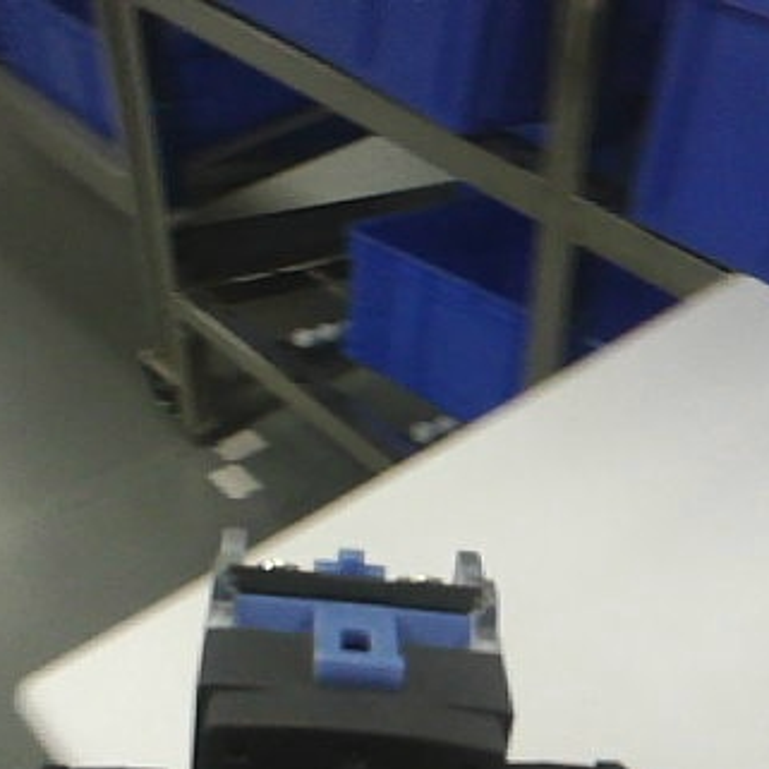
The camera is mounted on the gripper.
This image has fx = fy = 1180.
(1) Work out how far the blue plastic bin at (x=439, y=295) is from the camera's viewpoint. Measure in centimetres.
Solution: about 134.9 cm
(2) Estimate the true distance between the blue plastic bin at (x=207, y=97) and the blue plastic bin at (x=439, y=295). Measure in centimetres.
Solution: about 45.5 cm
